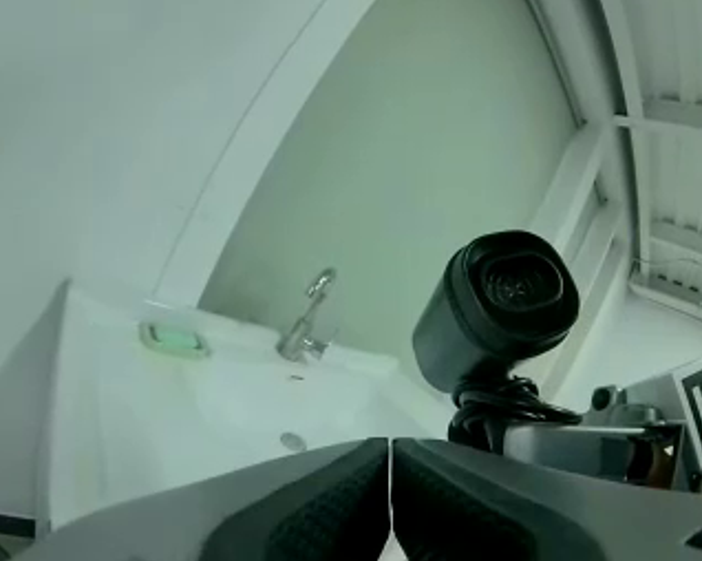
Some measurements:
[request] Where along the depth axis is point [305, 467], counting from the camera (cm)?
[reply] 9 cm
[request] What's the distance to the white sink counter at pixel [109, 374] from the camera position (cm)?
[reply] 45 cm
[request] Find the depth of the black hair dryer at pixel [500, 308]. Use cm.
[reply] 16 cm
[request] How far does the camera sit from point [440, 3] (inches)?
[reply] 36 in
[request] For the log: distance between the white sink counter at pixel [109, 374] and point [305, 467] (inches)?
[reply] 20 in
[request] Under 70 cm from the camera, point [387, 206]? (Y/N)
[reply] N
